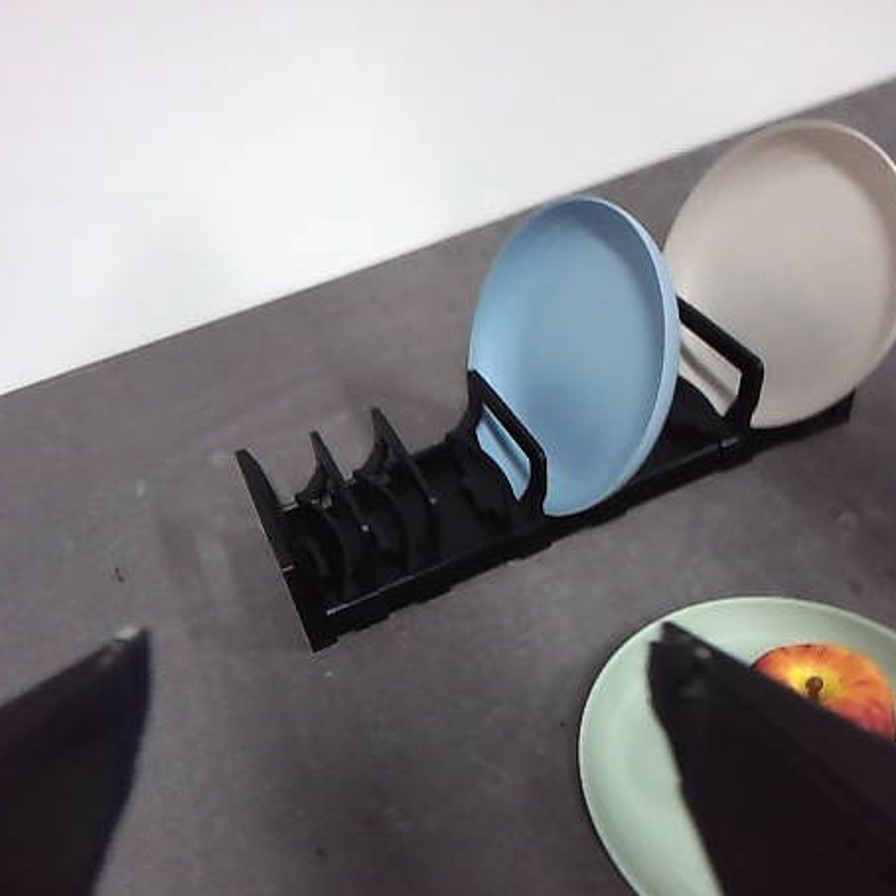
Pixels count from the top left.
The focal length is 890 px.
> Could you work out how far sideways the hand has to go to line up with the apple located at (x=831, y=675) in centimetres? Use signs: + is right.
20.2
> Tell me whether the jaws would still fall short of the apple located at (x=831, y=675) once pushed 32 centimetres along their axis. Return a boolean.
False
